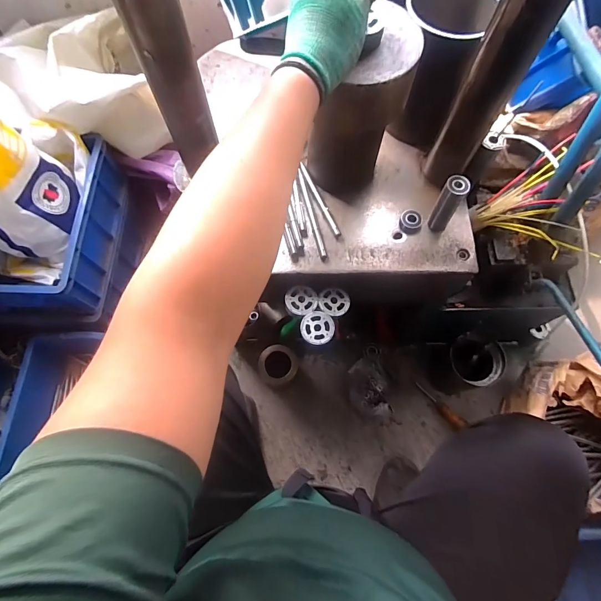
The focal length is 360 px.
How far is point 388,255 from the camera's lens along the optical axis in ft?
1.849

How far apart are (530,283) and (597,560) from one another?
0.641m

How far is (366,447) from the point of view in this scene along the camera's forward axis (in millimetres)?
871

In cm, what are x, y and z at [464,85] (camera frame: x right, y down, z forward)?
(21.3, -27.9, 46.9)

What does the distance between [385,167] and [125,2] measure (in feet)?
1.365

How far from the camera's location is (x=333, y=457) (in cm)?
86.5

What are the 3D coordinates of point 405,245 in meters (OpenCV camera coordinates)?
(0.164, -0.086, 0.568)

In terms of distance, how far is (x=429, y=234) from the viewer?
0.575 meters

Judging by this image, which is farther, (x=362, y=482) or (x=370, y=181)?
(x=362, y=482)

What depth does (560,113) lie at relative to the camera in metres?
0.652

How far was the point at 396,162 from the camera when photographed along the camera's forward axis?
24.36 inches

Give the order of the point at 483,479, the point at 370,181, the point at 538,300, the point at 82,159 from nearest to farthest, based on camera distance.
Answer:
the point at 483,479 → the point at 370,181 → the point at 538,300 → the point at 82,159

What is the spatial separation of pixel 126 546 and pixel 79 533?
0.024 meters

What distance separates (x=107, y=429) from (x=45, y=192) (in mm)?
771

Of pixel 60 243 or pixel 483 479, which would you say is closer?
pixel 483 479

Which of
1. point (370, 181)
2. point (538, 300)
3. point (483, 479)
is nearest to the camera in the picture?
point (483, 479)

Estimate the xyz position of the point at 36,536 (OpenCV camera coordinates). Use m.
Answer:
(-0.123, 0.110, 0.168)

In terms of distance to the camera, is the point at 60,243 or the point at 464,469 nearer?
the point at 464,469

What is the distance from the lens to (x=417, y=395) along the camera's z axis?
0.914 m

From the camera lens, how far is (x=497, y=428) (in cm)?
48.0

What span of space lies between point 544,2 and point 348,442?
2.725ft

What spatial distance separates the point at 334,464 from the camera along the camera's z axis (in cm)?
86.0

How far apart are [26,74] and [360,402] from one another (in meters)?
1.006
